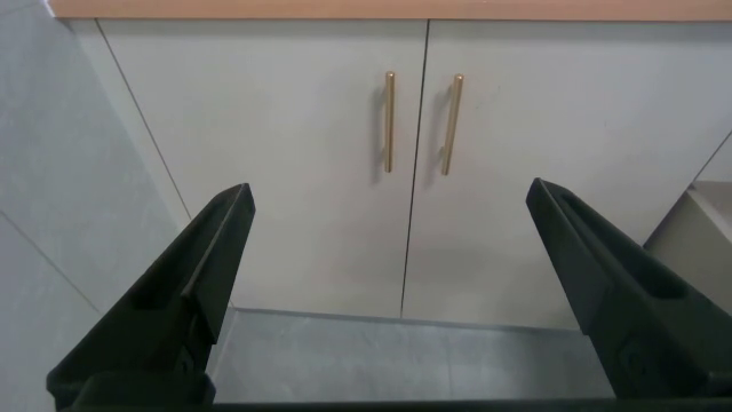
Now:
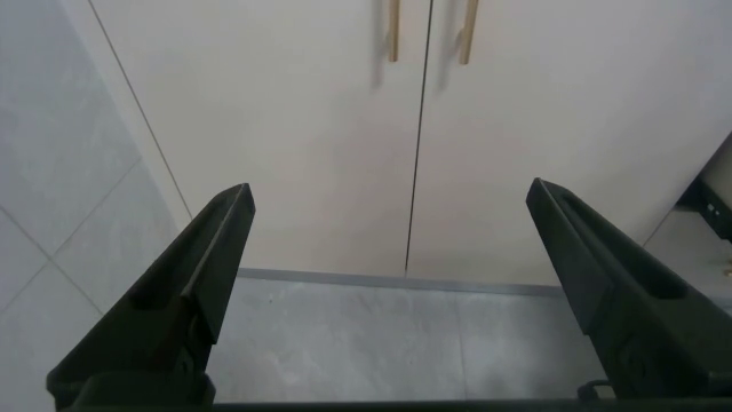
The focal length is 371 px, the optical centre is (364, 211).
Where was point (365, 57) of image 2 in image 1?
[365, 162]
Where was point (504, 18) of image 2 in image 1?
[478, 140]
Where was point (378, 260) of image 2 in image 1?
[377, 304]
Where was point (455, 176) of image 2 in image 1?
[442, 245]
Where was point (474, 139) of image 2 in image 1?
[457, 219]
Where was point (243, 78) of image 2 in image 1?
[264, 173]
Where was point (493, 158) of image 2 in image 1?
[474, 233]
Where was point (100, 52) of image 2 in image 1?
[145, 152]
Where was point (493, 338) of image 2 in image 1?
[479, 370]
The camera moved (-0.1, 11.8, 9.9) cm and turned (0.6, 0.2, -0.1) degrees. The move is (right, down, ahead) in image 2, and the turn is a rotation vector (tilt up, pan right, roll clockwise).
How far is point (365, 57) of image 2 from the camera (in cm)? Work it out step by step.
In image 1: (365, 162)
Lens distortion: small
Corrected for the turn = (365, 162) rotated by (-0.6, -0.2, 0.1) degrees = (364, 166)
Parallax in y = 166 - 57 = 109 px
Pixels from centre = 166 - 211 = -45 px
Depth = (focal length * move down - pixels from centre * move ahead) / parallax = (371 * 11.8 - (-45) * 9.9) / 109 = (4377.8 - (-445.5)) / 109 = 4823.3 / 109 = 44.3 cm
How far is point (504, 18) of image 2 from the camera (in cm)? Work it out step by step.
In image 1: (478, 140)
Lens distortion: small
Corrected for the turn = (478, 140) rotated by (-0.6, -0.2, 0.1) degrees = (476, 144)
Parallax in y = 144 - 18 = 126 px
Pixels from centre = 144 - 211 = -67 px
Depth = (focal length * move down - pixels from centre * move ahead) / parallax = (371 * 11.8 - (-67) * 9.9) / 126 = (4377.8 - (-663.3)) / 126 = 5041.1 / 126 = 40.0 cm
